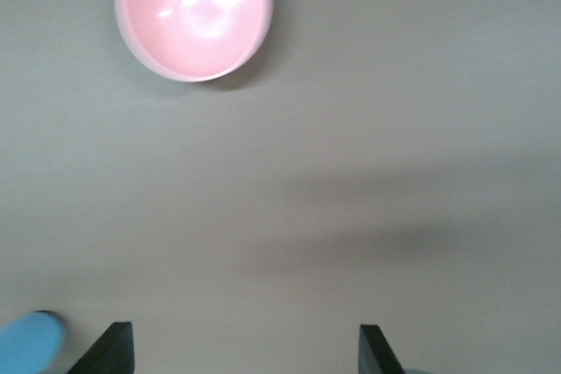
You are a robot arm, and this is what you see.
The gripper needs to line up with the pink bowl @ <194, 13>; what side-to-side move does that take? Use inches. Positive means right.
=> -2.7
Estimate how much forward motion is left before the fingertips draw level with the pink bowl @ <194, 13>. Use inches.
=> 10.1
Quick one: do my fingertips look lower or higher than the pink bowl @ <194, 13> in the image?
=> lower
